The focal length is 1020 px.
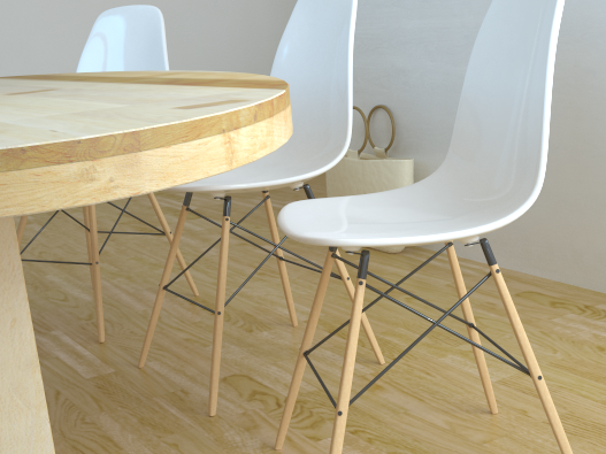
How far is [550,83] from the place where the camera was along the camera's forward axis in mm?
1582

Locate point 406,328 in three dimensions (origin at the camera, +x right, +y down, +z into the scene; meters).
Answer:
(0.27, 0.26, 2.67)

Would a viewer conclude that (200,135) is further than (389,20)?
No

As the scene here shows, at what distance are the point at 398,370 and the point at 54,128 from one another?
56.3 inches

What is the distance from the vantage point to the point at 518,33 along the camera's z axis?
179cm

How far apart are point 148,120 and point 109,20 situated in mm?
2179

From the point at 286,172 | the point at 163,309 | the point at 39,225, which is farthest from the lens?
the point at 39,225

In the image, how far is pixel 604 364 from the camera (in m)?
2.30

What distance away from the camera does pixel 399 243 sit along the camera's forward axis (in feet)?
5.14

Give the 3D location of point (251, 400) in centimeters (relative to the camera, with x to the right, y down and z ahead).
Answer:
(-11, 37, 228)

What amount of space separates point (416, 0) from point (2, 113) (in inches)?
82.9

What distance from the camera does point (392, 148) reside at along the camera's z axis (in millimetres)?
3544

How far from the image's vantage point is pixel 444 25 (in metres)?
3.17

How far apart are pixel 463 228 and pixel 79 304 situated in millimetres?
1822

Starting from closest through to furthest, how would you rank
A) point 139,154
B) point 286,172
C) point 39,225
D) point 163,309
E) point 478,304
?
point 139,154 < point 286,172 < point 478,304 < point 163,309 < point 39,225

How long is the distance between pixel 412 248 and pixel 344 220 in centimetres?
170

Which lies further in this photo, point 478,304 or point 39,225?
point 39,225

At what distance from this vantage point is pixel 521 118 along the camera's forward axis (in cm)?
174

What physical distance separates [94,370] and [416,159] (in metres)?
1.37

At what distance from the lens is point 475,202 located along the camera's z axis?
5.97 feet

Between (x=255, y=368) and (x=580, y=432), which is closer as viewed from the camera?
(x=580, y=432)

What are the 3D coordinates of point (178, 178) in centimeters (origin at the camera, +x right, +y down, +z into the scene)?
(-13, -5, 107)

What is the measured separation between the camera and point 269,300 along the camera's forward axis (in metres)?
3.04
